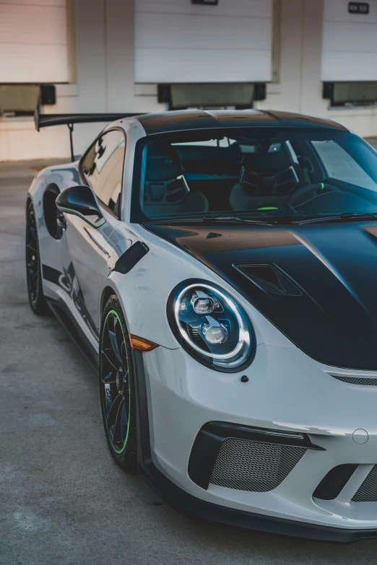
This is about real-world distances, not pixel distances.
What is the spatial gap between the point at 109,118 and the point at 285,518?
3.16m

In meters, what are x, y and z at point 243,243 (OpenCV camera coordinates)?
(0.21, -0.15, 3.11)

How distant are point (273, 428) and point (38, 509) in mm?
997

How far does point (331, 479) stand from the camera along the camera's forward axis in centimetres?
239

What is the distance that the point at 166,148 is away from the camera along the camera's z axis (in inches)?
151

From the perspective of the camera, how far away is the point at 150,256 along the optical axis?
303cm

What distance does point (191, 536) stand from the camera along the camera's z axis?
8.87ft

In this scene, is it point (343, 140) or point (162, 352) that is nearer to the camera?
point (162, 352)

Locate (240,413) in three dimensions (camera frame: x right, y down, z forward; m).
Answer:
(0.15, 0.38, 2.38)

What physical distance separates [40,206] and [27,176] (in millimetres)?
7713

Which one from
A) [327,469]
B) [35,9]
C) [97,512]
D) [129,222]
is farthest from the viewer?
[35,9]

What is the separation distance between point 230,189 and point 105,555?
72.4 inches

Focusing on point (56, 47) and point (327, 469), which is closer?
point (327, 469)

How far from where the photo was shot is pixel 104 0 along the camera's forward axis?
14844 millimetres

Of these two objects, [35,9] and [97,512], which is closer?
[97,512]

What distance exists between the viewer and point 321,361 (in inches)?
97.4

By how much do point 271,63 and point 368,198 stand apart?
14.7 metres

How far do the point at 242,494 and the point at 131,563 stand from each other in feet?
1.36

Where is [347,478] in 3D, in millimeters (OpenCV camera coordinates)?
(463, 574, 2383)

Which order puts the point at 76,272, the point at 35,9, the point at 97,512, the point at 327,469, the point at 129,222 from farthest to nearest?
the point at 35,9, the point at 76,272, the point at 129,222, the point at 97,512, the point at 327,469

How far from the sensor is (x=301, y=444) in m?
2.35

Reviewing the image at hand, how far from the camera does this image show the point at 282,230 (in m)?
3.28

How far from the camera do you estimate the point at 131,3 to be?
15242 millimetres
